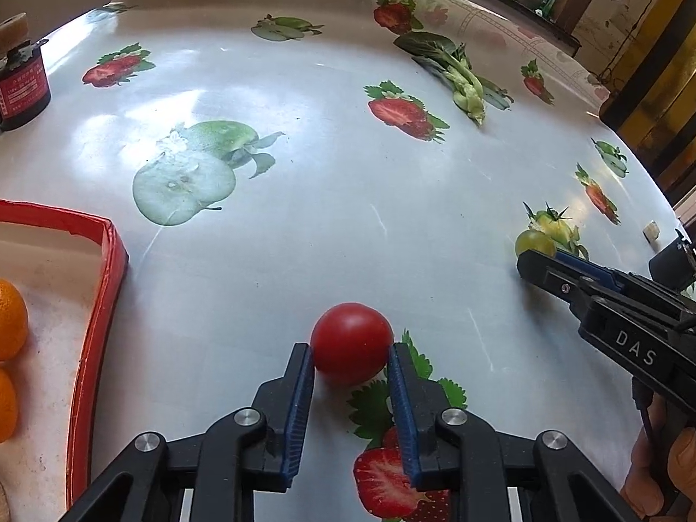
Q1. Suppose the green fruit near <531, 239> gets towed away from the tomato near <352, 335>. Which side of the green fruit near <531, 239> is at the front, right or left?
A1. right

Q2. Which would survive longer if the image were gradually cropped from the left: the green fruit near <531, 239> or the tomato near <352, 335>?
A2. the green fruit

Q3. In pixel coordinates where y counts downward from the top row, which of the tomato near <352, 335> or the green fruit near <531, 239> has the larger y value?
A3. the tomato

